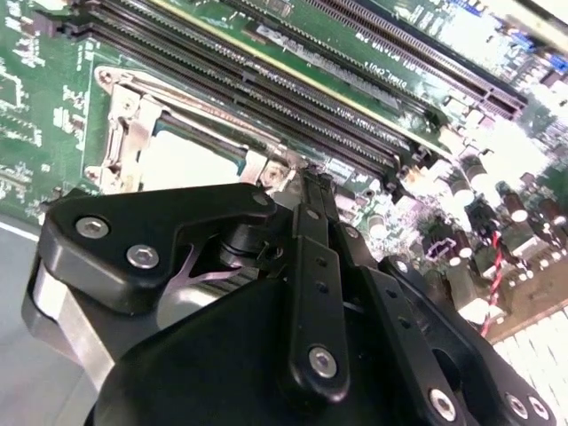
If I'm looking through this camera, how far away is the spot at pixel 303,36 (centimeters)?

~12.7 cm

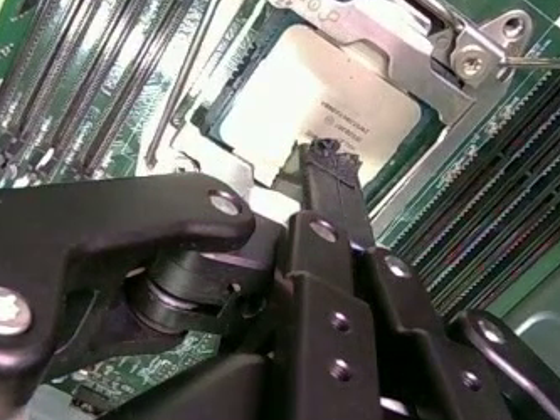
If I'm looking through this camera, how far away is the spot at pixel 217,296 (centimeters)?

~11.4 cm

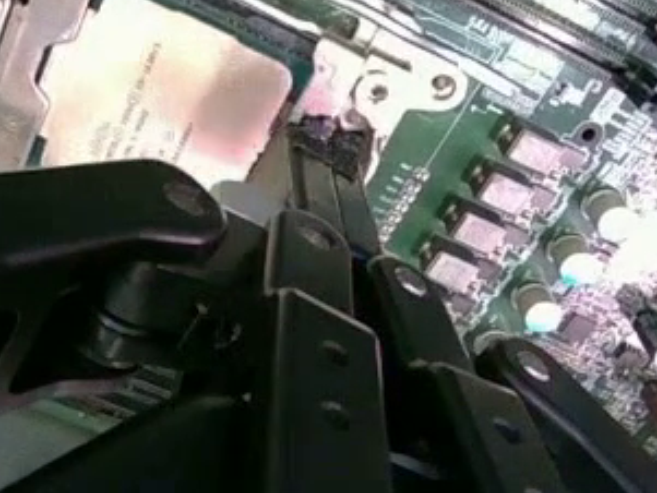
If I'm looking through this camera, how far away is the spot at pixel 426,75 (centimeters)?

~17.0 cm

